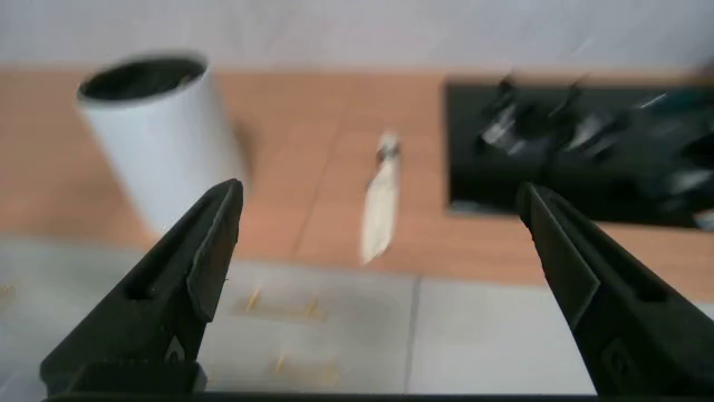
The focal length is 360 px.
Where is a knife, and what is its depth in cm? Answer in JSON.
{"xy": [380, 212], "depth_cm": 49.3}
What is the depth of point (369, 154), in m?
0.61
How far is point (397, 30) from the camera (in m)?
0.84
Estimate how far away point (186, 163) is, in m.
0.43
